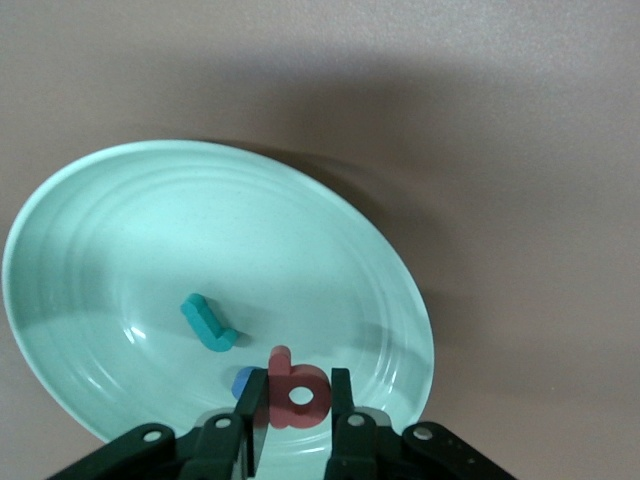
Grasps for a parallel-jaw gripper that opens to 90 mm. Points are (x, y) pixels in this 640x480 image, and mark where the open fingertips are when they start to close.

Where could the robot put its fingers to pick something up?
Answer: [[183, 336], [232, 307]]

